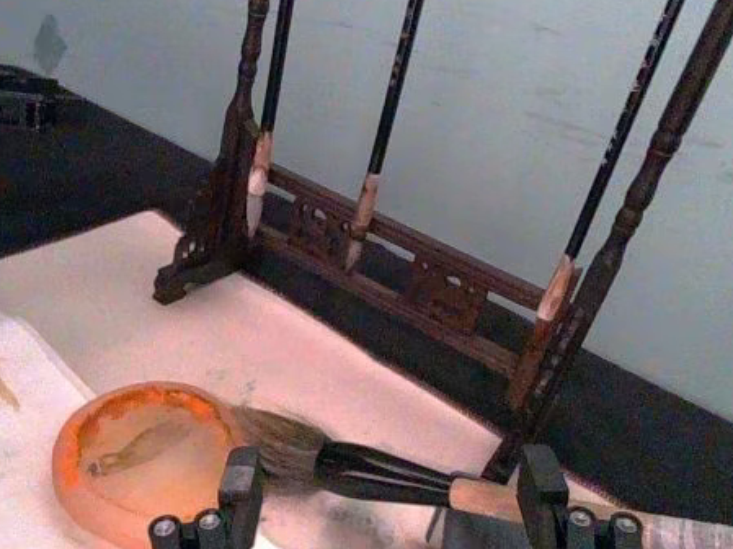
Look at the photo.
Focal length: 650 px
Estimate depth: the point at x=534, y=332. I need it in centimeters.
approx. 35.3 cm
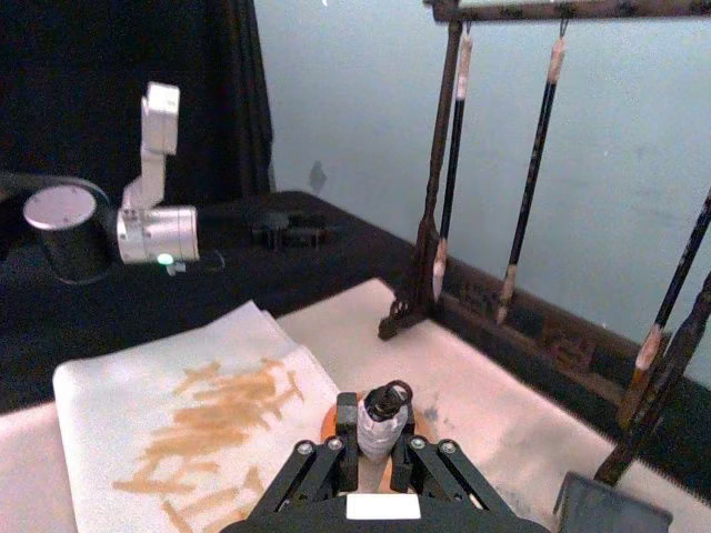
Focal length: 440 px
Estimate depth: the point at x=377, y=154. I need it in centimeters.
approx. 77.9 cm
